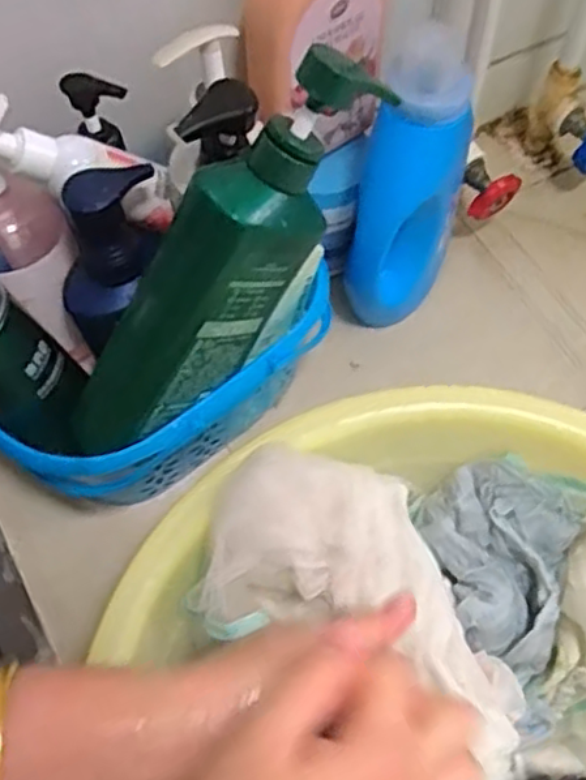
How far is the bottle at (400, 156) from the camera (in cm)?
62.3
